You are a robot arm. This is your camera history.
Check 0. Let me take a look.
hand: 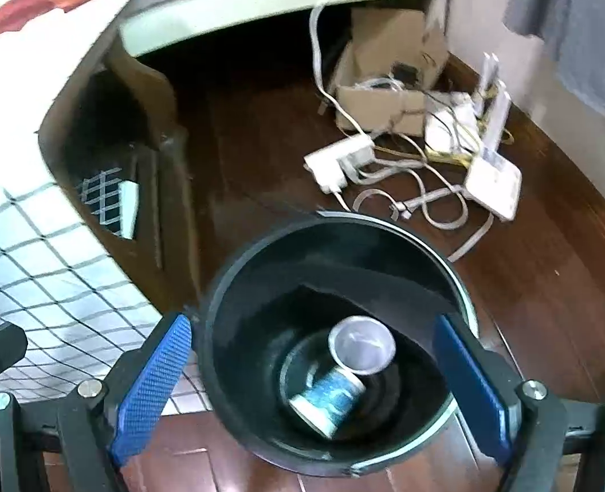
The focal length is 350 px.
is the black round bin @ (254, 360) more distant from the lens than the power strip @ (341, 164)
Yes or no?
no
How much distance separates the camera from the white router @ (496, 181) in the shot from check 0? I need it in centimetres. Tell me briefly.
Depth: 60.3 centimeters.
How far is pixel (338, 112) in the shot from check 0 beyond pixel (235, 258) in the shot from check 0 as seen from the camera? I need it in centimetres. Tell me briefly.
40.4 centimeters behind.
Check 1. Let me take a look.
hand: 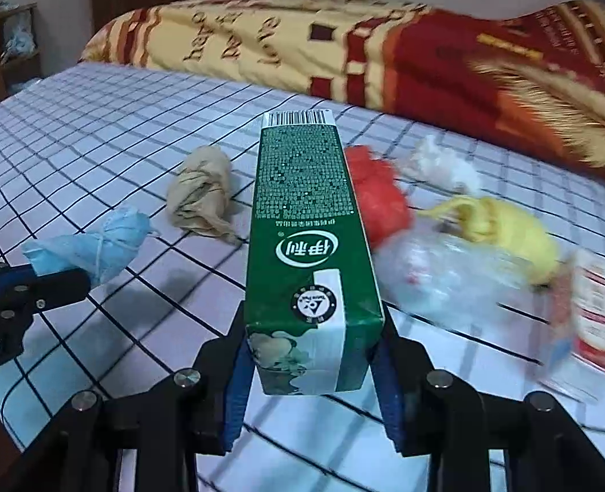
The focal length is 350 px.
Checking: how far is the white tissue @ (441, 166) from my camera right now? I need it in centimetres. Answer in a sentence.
It's about 31.3 centimeters away.
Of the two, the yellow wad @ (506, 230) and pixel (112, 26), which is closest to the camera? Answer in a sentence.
I'd say the yellow wad @ (506, 230).
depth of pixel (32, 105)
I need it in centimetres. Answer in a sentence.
Pixel (32, 105) sits about 51.2 centimeters away.
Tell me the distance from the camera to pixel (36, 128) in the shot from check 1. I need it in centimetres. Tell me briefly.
Roughly 43.8 centimeters.
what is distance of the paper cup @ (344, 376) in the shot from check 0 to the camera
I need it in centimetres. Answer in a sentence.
The camera is 43.8 centimeters from the paper cup @ (344, 376) in the shot from check 0.
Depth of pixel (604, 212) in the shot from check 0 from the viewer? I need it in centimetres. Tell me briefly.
Roughly 50.1 centimeters from the viewpoint.
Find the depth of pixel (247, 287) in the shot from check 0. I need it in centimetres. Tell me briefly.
Estimated at 35.7 centimeters.
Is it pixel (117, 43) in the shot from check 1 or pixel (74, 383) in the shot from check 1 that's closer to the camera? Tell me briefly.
Should be pixel (74, 383) in the shot from check 1.
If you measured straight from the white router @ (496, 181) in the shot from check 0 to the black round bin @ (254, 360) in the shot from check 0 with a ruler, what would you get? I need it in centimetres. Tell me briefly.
Roughly 54.2 centimeters in a straight line.
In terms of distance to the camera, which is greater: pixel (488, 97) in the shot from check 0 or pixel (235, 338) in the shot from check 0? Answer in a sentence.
It's pixel (488, 97) in the shot from check 0.
